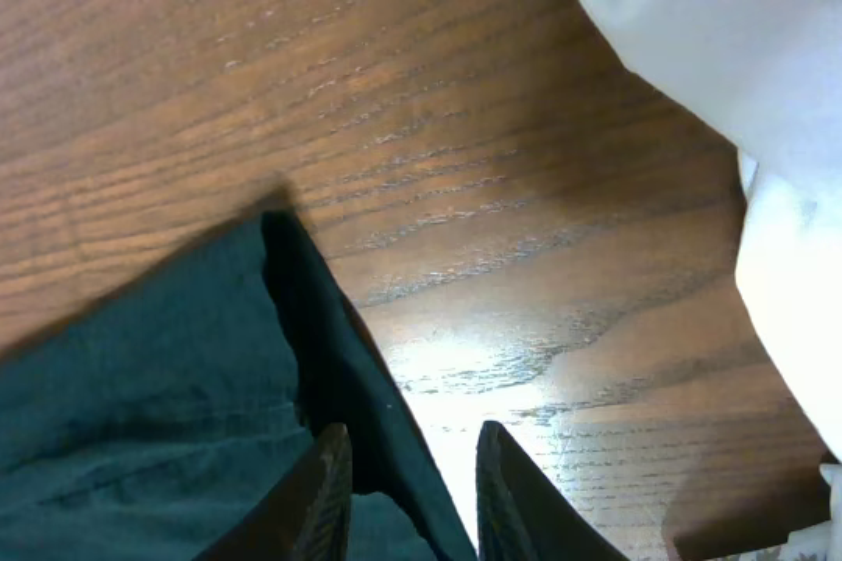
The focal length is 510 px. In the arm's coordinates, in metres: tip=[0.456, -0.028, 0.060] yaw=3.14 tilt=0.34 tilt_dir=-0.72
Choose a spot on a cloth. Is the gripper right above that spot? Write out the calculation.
Cloth: at (789, 70)
Spot straight below the gripper: (470, 344)
Offset right in the image ≈ 0.064 m
Offset up in the image ≈ 0.072 m
Image right, in the arm's axes = (cos(yaw), sin(yaw)) = (cos(3.14), sin(3.14)) = (-1.000, 0.002)
Image up, in the arm's axes = (-sin(yaw), cos(yaw)) = (-0.002, -1.000)
Move = offset right × image right + offset up × image up = 0.064 × (-1.000, 0.002) + 0.072 × (-0.002, -1.000) = (-0.064, -0.072) m
Target = tip + move = (0.456, -0.028) + (-0.064, -0.072) = (0.392, -0.100) m
Length of the move = √((-0.064)² + (-0.072)²) = 0.096 m
Lined up (within 0.02 m)? 0.096 ≥ 0.02, so no
